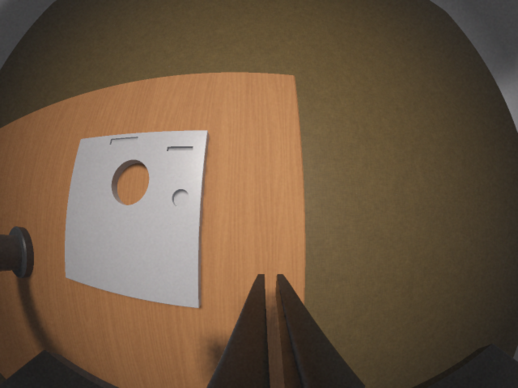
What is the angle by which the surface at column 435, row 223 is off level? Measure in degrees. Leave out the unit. 0
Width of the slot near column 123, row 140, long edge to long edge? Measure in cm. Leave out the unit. 0.8
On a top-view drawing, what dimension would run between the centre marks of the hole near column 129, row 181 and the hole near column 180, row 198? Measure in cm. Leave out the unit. 7.0
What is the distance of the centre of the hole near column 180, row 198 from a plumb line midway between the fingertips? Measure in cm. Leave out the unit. 11.1
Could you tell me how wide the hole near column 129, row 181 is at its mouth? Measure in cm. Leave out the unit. 5.5
